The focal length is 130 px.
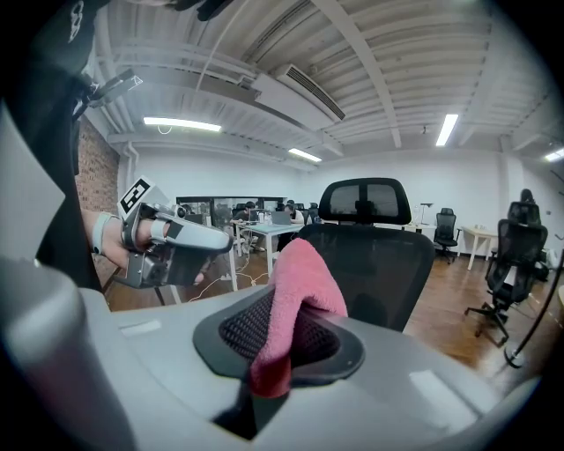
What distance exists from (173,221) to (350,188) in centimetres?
53.4

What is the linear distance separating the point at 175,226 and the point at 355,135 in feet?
13.49

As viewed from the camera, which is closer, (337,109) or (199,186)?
(337,109)

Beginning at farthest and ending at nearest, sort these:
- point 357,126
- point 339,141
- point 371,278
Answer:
point 339,141, point 357,126, point 371,278

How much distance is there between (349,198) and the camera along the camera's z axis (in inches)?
18.87

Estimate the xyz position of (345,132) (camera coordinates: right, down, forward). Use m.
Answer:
(1.595, -2.273, 2.828)

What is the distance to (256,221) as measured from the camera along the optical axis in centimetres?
253.9

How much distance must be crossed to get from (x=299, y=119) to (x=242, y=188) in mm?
2367

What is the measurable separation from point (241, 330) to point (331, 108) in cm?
256.1

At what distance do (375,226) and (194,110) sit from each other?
319.8 centimetres

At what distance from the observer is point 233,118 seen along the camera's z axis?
2.28m

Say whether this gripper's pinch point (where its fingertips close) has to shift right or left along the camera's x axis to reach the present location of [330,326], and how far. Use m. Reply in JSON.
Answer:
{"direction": "right", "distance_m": 0.033}

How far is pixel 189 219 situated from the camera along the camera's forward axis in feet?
5.82

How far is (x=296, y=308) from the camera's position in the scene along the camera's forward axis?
0.08 meters

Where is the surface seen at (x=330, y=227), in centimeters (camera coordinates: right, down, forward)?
(18.6, 2.3, 50.9)

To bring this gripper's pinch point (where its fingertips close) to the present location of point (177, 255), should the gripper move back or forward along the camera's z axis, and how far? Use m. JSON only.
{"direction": "forward", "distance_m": 0.038}

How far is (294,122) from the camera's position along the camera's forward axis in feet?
7.34

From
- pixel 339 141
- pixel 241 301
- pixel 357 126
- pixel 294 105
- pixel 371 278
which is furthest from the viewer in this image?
pixel 339 141

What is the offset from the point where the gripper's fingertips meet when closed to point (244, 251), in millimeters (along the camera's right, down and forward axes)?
(-866, 620, 2798)

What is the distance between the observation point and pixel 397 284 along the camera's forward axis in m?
0.31

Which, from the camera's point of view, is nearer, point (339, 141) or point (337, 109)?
point (337, 109)

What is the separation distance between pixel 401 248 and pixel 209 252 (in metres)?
0.50

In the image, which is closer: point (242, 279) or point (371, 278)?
point (371, 278)

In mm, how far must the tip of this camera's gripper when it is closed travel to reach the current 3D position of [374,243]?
426

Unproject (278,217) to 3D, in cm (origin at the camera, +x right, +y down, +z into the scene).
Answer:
(-8.5, -7.8, 219.3)

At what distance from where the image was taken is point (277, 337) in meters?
0.08

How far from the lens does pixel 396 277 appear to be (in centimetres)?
32.0
